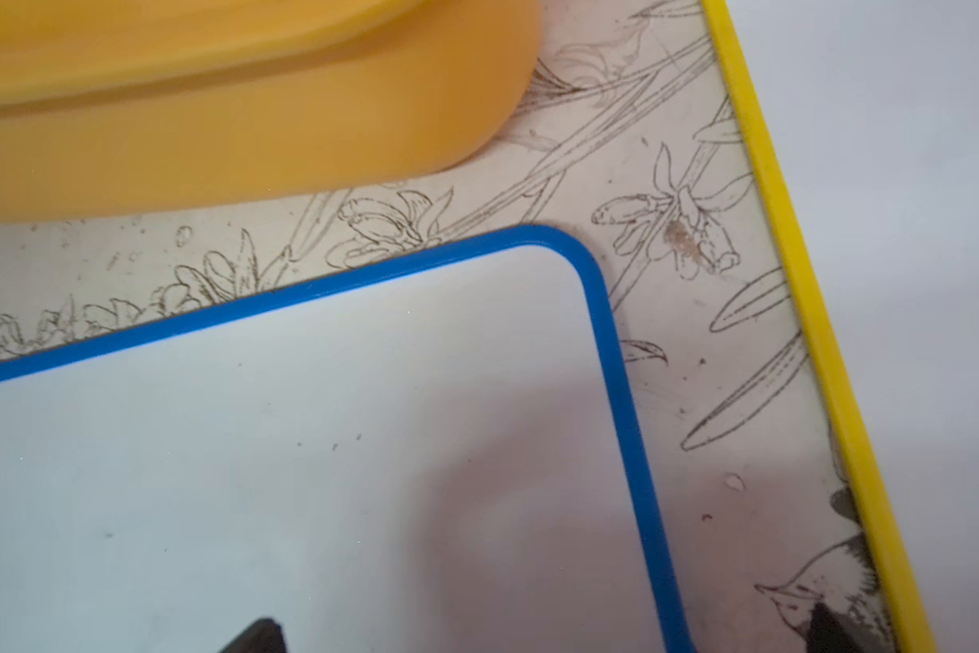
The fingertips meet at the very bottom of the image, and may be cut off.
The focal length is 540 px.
Prompt: Would a 2.6 cm advance of the TCP along its approach vector fall short of the whiteboard at (350, 456)?
Options: Yes | No
Response: Yes

Prompt: The whiteboard at (350, 456) sits on which side of the fingers, left or right?
Options: left | right
Response: left

